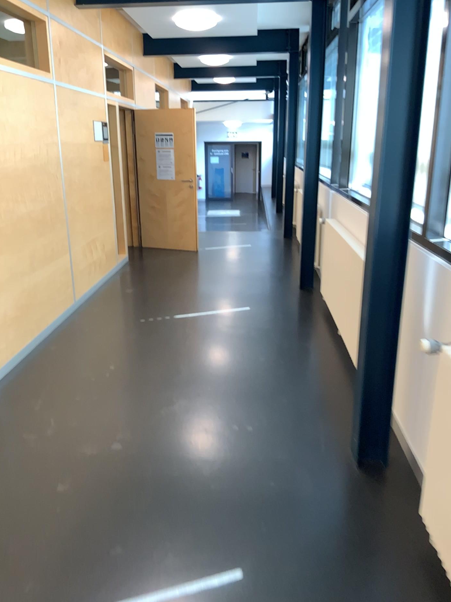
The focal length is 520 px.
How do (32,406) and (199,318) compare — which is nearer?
(32,406)

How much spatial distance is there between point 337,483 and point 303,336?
1.98 metres

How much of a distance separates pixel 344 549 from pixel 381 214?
1.41 meters

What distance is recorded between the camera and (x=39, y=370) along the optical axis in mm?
3744

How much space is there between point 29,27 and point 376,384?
3857mm

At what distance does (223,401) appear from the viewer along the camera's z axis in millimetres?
3294

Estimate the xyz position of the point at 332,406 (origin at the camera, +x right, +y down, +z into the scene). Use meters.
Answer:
(0.66, 0.65, 3.22)

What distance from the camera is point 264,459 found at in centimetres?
270

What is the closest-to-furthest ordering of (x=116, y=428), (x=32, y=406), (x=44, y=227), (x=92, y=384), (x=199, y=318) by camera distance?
1. (x=116, y=428)
2. (x=32, y=406)
3. (x=92, y=384)
4. (x=44, y=227)
5. (x=199, y=318)

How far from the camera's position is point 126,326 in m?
4.60

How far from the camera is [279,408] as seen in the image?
320 cm

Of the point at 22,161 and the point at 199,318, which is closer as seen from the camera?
the point at 22,161

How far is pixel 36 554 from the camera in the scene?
2069mm

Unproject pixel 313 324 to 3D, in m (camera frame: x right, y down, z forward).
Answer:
(0.79, 0.21, 4.67)

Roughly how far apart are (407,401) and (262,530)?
0.95 m

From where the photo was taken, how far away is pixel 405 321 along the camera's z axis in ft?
8.54

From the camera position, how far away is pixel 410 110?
2187mm

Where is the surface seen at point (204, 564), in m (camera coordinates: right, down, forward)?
(-0.08, 1.03, 2.04)

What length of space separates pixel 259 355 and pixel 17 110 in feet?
8.34

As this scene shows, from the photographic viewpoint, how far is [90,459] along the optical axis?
8.85 feet

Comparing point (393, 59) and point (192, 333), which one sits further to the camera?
point (192, 333)

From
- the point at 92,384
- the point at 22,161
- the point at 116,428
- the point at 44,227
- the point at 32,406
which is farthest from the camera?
the point at 44,227

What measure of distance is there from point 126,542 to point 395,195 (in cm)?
186
